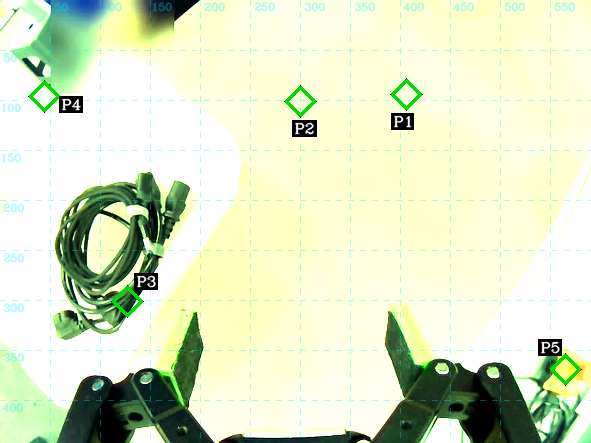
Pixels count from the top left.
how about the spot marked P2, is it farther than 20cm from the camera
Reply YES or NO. YES
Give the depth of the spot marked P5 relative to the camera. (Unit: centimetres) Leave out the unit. 40.9
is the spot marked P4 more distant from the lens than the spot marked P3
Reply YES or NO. YES
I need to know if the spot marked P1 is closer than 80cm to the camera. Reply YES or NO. YES
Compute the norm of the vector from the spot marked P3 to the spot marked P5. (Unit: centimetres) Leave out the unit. 67.9
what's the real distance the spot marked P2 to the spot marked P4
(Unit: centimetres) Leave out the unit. 188.3
